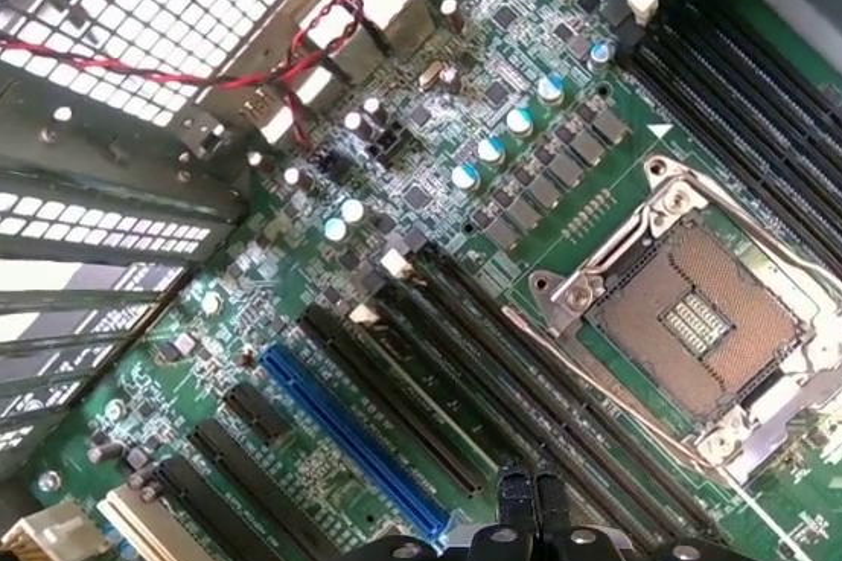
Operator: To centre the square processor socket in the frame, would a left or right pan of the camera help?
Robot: right
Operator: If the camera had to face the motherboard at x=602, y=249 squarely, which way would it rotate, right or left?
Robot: right
